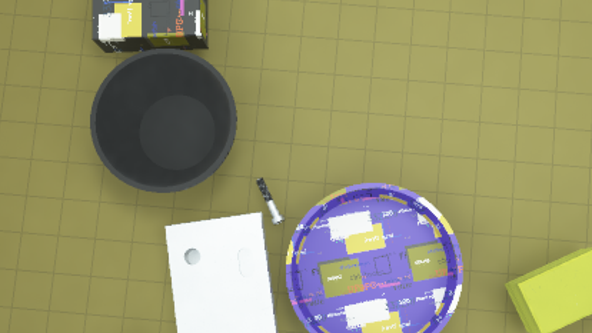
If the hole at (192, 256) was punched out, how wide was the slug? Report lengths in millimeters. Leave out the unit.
12

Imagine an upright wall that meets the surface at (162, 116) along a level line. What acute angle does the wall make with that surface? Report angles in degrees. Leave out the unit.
90

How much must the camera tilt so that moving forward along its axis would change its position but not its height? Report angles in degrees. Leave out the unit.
80

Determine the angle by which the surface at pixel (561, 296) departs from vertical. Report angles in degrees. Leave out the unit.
90

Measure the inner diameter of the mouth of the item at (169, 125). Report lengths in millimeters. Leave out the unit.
91

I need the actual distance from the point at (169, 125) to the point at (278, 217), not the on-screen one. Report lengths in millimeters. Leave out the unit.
105

